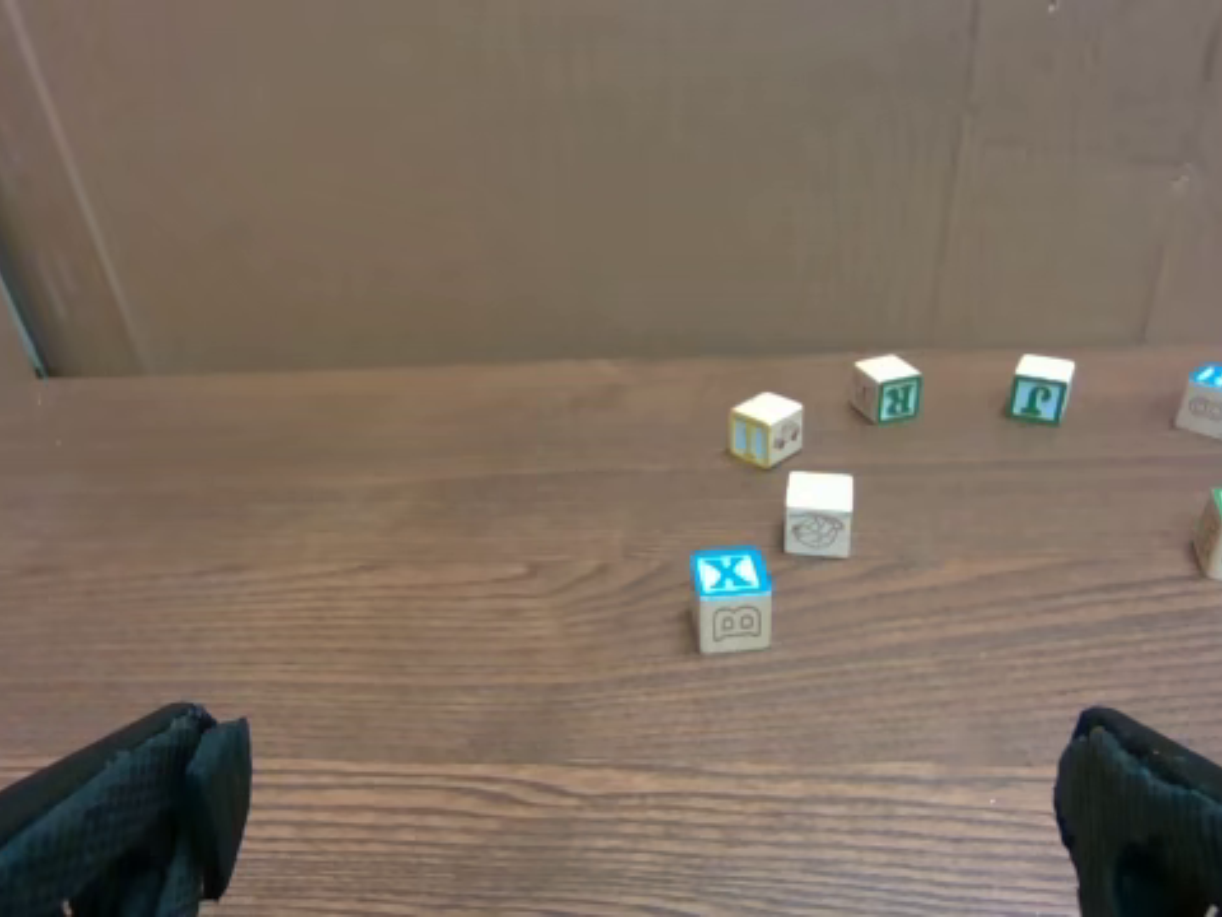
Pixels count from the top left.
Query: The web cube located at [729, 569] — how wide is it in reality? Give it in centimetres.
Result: 3.0
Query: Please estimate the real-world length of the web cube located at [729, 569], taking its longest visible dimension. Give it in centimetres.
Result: 4.2
